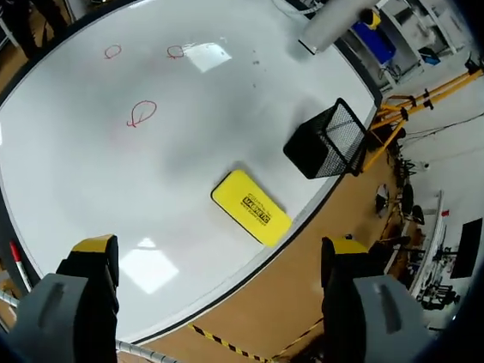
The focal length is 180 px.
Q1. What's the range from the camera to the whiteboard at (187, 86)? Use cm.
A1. 25.5 centimeters

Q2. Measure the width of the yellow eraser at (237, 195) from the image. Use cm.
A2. 4.9 centimeters

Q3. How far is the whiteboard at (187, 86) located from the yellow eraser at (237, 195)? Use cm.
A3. 17.4 centimeters

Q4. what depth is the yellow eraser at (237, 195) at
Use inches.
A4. 8.4 inches

